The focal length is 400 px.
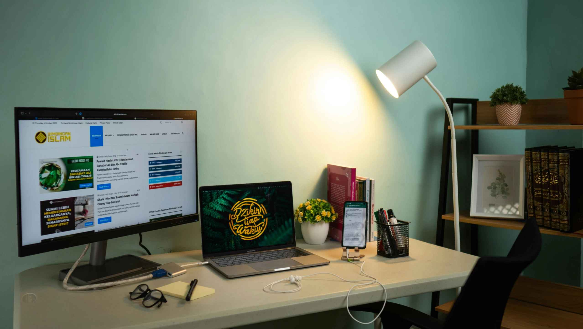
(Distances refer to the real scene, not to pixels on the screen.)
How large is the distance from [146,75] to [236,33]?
40cm

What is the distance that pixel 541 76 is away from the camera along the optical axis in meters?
2.44

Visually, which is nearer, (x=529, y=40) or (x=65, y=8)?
(x=65, y=8)

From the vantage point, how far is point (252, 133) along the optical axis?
1665 mm

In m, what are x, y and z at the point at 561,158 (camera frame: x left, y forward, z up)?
(-1.13, 1.69, 0.02)

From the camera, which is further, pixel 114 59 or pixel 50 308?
pixel 114 59

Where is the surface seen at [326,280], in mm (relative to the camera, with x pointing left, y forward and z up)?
(-106, 1222, -351)

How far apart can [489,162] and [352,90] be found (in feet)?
2.66

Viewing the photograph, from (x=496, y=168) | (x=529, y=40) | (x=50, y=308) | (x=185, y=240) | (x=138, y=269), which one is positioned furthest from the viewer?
(x=529, y=40)

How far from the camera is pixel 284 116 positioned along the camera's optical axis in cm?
173

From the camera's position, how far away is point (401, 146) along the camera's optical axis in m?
2.07

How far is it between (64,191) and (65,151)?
111 mm

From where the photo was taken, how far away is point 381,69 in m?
1.72

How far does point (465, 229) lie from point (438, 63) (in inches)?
38.7

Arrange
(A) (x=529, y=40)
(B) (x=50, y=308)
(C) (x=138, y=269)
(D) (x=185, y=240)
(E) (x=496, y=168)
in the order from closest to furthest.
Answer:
(B) (x=50, y=308), (C) (x=138, y=269), (D) (x=185, y=240), (E) (x=496, y=168), (A) (x=529, y=40)

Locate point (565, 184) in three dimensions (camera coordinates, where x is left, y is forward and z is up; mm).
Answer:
(-1153, 1695, -85)

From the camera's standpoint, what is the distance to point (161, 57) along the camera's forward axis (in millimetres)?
1474

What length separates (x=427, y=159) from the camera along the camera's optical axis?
85.5 inches

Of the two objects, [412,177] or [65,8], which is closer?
[65,8]

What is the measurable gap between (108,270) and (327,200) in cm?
96

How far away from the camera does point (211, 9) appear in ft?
5.08

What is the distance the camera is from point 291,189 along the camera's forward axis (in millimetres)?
1579

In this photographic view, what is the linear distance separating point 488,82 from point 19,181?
2356mm
